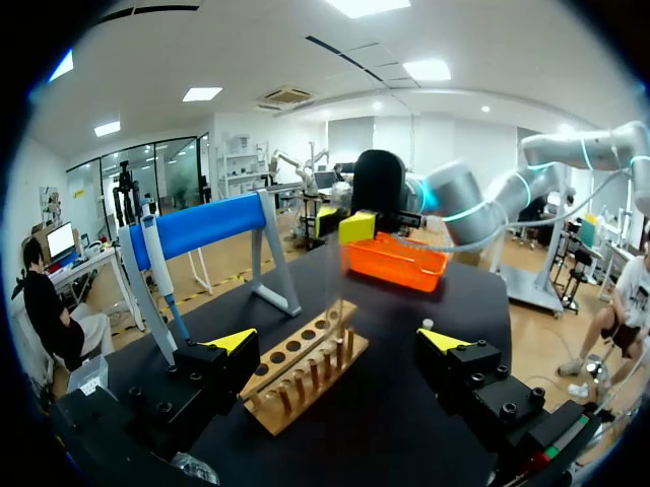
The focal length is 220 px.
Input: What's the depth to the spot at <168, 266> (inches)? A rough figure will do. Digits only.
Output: 91
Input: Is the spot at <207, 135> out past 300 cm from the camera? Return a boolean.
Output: true
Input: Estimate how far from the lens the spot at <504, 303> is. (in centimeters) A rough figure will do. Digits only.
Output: 46
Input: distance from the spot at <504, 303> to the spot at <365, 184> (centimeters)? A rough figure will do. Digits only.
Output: 53
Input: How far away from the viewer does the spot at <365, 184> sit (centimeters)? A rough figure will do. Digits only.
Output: 28
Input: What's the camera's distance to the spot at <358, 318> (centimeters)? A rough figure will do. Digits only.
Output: 46
